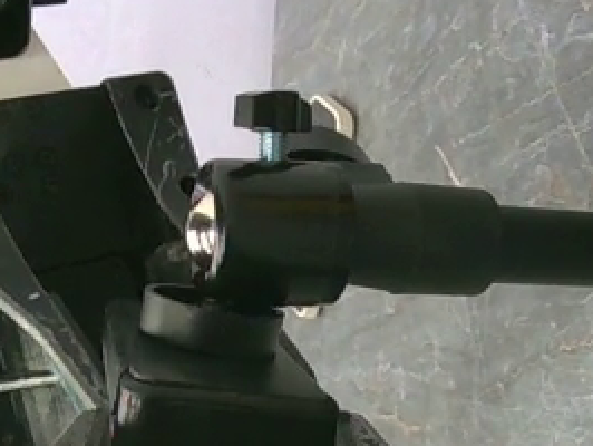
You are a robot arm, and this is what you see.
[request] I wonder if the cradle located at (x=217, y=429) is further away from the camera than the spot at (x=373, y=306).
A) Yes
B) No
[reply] B)
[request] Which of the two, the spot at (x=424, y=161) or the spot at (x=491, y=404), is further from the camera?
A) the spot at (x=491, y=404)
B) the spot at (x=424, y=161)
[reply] B)
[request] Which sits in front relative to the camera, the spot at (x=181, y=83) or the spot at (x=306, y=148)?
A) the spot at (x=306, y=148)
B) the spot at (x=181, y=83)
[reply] A)
